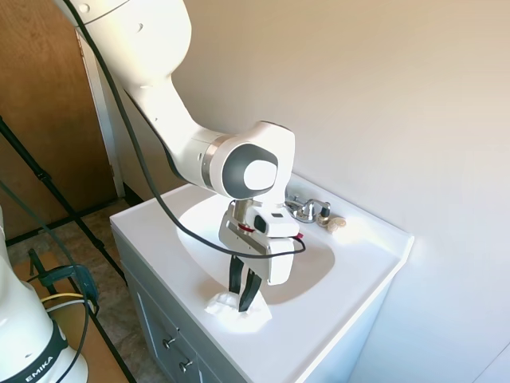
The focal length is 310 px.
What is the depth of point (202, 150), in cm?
46.6
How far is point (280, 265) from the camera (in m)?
0.496
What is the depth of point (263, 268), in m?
0.513
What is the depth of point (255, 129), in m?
0.494
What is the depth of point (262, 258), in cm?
51.7
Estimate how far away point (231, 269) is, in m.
0.616
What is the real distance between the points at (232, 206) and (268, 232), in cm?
17.6
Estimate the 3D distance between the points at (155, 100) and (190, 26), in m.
0.131
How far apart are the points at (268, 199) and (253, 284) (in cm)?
16.1
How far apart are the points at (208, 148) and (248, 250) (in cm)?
20.3
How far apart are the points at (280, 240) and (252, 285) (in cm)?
11.4
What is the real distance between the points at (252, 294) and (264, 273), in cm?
8.6
